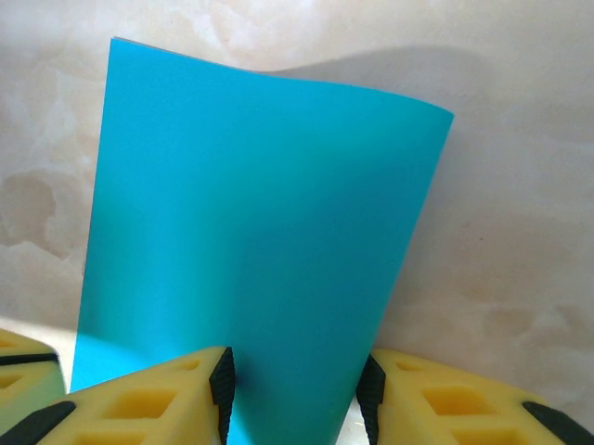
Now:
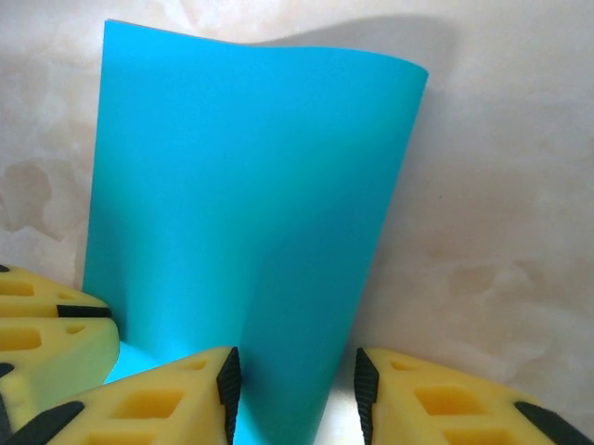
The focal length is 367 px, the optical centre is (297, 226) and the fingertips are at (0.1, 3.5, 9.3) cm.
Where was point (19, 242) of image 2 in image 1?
[15, 257]
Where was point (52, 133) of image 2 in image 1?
[58, 146]
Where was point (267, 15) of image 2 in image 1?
[306, 40]
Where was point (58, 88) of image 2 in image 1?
[67, 99]
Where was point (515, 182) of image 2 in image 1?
[558, 229]
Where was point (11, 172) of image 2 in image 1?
[10, 184]
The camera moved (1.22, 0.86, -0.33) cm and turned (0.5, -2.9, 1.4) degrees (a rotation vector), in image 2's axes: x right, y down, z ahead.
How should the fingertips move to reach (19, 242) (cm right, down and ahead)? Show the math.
Same point in image 1: (15, 257)
Lens distortion: small
Corrected for the turn = (15, 257) rotated by (-0.5, 2.9, -1.4) degrees = (44, 265)
Disparity in x = 44 - 19 = 25 px
Pixels from centre = 44 - 297 = -253 px
Depth = (focal length × move right - pixels from centre × move ahead) / disparity = (367 × 1.22 - (-253) × (-0.33)) / 25 = (447.74 - 83.49) / 25 = 364.25 / 25 = 14.6 cm
Right of the camera = (x - centre x) × depth / focal length = (19 - 297) × 14.6 / 367 = -11.1 cm
Down from the camera = (y - centre y) × depth / focal length = (242 - 226) × 14.6 / 367 = 0.6 cm
From the fingertips = (right, down, depth) - fingertips = (-11.1, 0.6, 14.6) - (0.1, 3.5, 9.3) = (-11.2, -2.9, 5.3) cm
Between the fingers? no
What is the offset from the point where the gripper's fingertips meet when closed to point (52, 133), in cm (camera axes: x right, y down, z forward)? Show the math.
Same point in image 1: (58, 146)
Lens distortion: small
Corrected for the turn = (58, 146) rotated by (-0.5, 2.9, -1.4) degrees = (82, 157)
Disparity in x = 82 - 52 = 30 px
Pixels from centre = 82 - 297 = -215 px
Depth = (focal length × move right - pixels from centre × move ahead) / disparity = (367 × 1.22 - (-215) × (-0.33)) / 30 = (447.74 - 70.95) / 30 = 376.79 / 30 = 12.6 cm
Right of the camera = (x - centre x) × depth / focal length = (52 - 297) × 12.6 / 367 = -8.4 cm
Down from the camera = (y - centre y) × depth / focal length = (133 - 226) × 12.6 / 367 = -3.2 cm
From the fingertips = (right, down, depth) - fingertips = (-8.4, -3.2, 12.6) - (0.1, 3.5, 9.3) = (-8.5, -6.7, 3.3) cm
Between the fingers? no
